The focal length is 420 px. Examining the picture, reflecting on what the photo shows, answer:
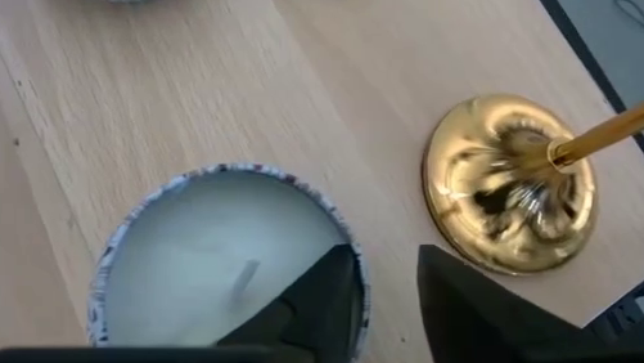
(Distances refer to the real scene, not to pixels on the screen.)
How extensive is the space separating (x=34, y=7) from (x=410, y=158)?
13.4 centimetres

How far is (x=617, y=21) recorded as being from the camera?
156.4 cm

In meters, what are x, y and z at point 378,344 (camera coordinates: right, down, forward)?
(0.018, 0.050, 0.126)

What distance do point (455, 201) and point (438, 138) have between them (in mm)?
24

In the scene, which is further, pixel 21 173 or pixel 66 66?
pixel 21 173

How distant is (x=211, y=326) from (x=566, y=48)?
17.0 centimetres

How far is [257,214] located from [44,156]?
23.5 cm

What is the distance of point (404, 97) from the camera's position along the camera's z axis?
0.492 feet

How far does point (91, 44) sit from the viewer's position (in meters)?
0.14

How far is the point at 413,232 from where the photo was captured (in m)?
0.14

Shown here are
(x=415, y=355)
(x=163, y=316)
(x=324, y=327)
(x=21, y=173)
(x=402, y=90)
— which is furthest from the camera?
(x=21, y=173)

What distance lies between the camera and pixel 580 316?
5.38 inches

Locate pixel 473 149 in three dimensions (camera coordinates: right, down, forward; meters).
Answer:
(0.051, -0.011, 0.137)

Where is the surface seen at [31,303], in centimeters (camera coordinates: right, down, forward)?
(-16.9, 7.1, 24.6)

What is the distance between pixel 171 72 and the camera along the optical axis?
5.51 inches

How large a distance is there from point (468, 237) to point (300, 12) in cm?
10.0

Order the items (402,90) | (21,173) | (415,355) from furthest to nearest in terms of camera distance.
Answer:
(21,173) → (402,90) → (415,355)

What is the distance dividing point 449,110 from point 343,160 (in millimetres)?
45

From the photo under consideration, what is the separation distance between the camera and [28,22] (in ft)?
0.45

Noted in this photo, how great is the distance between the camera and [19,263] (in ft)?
0.82

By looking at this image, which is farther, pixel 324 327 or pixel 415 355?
pixel 415 355

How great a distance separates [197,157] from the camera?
0.13m

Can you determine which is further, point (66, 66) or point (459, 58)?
point (459, 58)
